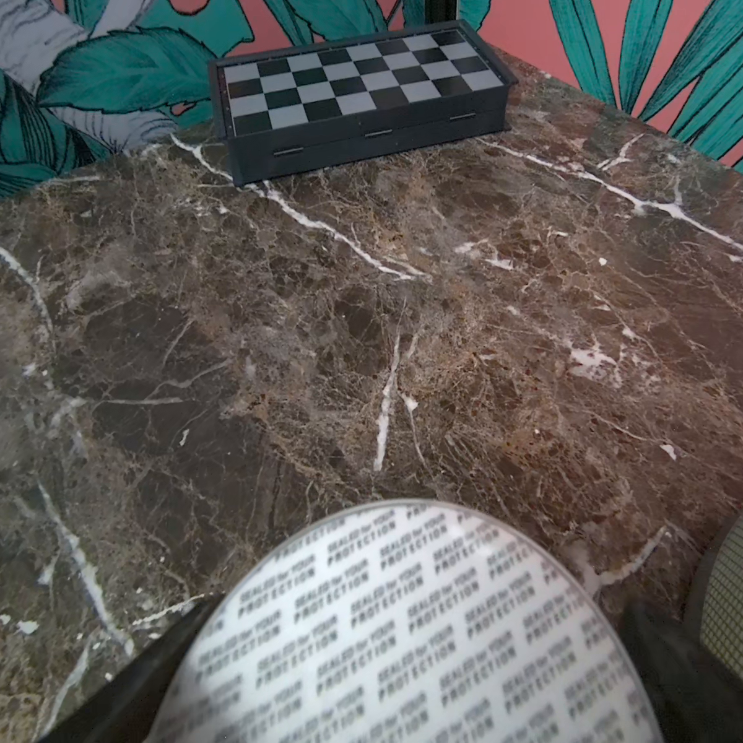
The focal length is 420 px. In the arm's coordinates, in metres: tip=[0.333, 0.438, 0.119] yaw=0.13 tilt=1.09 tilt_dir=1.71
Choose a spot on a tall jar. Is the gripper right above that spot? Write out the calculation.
Tall jar: pixel (399, 631)
Spot straight below the gripper: (423, 619)
Error right in the image ≈ -0.004 m
Error up in the image ≈ -0.005 m
Image right, in the arm's axes = (cos(yaw), sin(yaw)) = (cos(0.13), sin(0.13)) = (0.992, 0.130)
Image up, in the arm's axes = (-sin(yaw), cos(yaw)) = (-0.130, 0.992)
Move = error right × image right + error up × image up = -0.004 × (0.992, 0.130) + (-0.005) × (-0.130, 0.992) = (-0.003, -0.005) m
New position = tip + move = (0.333, 0.438) + (-0.003, -0.005) = (0.330, 0.433) m
Distance to move = √((-0.003)² + (-0.005)²) = 0.006 m
Lined up (within 0.02 m)? 0.006 < 0.02, so yes
